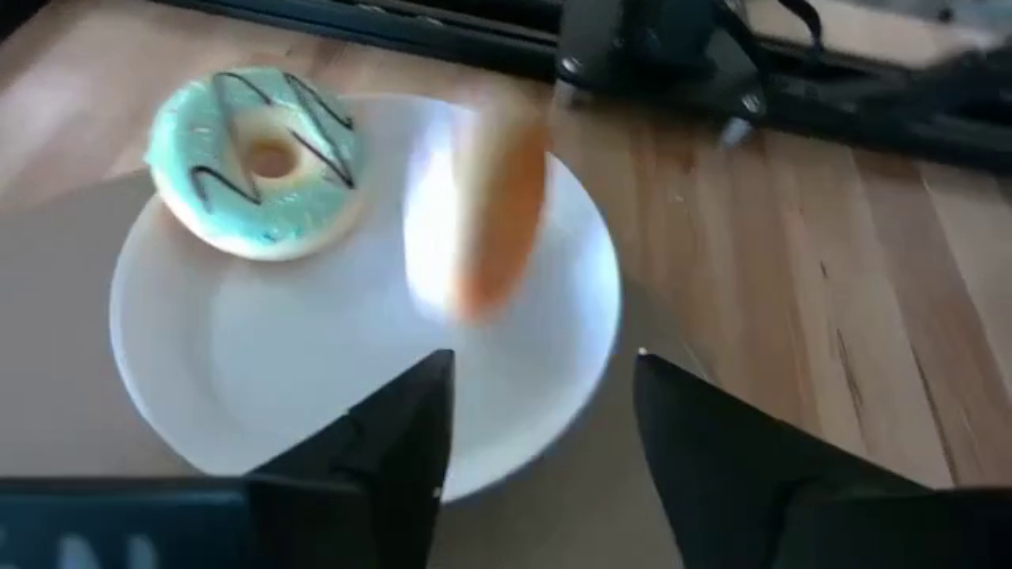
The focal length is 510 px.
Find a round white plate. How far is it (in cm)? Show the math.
Location: (258, 345)
Edges: (117, 264), (618, 320)
Apparent size = √((618 − 117)² + (320 − 264)²) = 504 px
Actual size ≈ 19.7 cm
Depth = focal length × actual size / apparent size = 510 × 19.7 / 504 = 19.9 cm
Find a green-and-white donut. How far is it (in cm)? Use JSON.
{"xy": [255, 150], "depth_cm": 21.7}
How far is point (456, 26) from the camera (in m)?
0.33
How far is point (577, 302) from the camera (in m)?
0.21
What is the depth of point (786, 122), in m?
0.33
